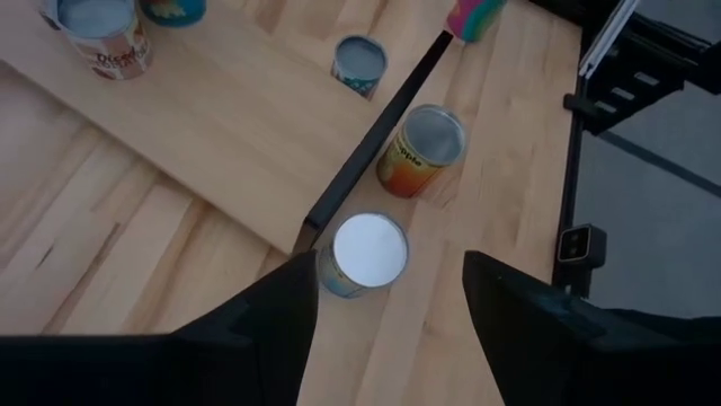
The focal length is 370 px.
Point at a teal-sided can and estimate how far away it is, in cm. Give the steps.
Position in the image: (362, 60)
Opposite edges: (335, 51), (381, 75)
Size in the image = √((381 - 335)² + (75 - 51)²) = 52 px
Physical size ≈ 6.0 cm
Distance = focal length × physical size / size in the image = 370 × 6.0 / 52 = 42.7 cm
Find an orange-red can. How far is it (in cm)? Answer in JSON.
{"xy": [426, 147], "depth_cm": 36.1}
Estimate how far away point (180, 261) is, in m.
0.358
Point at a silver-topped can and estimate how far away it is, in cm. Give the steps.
Position in the image: (362, 261)
Opposite edges: (337, 231), (389, 283)
Size in the image = √((389 - 337)² + (283 - 231)²) = 74 px
Physical size ≈ 6.2 cm
Distance = focal length × physical size / size in the image = 370 × 6.2 / 74 = 31.0 cm
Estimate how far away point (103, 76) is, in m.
0.355
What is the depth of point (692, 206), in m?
1.776
